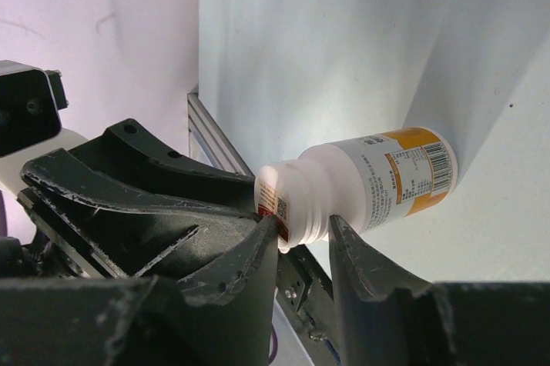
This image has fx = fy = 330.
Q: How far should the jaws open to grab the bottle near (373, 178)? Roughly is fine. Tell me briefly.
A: The real width of the bottle near (373, 178) is roughly 4 centimeters.
